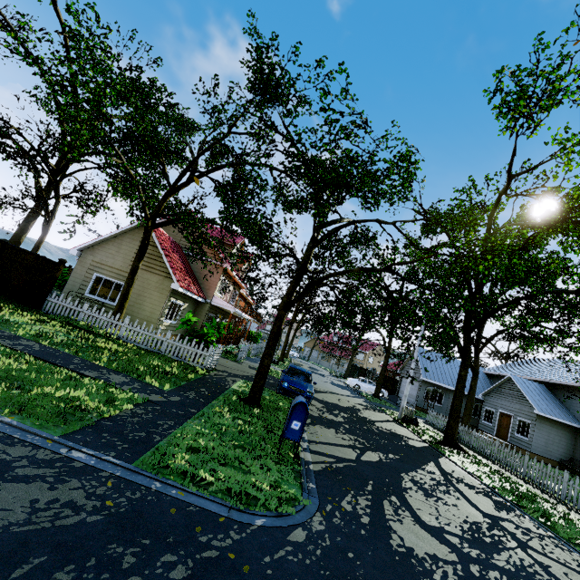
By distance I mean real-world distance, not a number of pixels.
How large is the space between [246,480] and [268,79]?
12.4m

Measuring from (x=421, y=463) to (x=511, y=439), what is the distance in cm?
1921

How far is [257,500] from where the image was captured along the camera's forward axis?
459cm

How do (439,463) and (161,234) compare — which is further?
(161,234)

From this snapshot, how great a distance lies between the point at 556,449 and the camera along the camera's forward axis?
21297mm

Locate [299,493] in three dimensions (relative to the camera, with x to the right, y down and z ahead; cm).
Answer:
(17, 371, 528)

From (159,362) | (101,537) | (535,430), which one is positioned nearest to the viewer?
(101,537)

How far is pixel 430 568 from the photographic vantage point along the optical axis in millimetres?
4355

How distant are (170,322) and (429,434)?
17.2 m

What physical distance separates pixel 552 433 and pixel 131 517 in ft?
95.4

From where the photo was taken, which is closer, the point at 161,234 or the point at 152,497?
the point at 152,497

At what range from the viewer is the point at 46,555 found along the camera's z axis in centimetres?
262

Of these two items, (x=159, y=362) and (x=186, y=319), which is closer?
(x=159, y=362)

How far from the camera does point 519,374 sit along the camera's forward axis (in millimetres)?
27734

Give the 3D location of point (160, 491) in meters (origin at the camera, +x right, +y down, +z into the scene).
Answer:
(-1.79, 2.79, 4.02)

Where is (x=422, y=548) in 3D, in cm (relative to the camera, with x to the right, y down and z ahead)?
(221, 431, 484)

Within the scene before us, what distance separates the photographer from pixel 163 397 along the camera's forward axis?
780cm

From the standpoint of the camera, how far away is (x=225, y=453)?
18.6 ft

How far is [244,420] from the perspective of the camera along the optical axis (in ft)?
27.1

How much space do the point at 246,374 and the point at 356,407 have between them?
786 centimetres

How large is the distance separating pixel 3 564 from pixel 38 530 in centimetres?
41

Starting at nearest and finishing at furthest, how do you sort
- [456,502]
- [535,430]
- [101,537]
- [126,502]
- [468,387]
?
[101,537]
[126,502]
[456,502]
[535,430]
[468,387]

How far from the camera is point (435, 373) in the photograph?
3053 centimetres
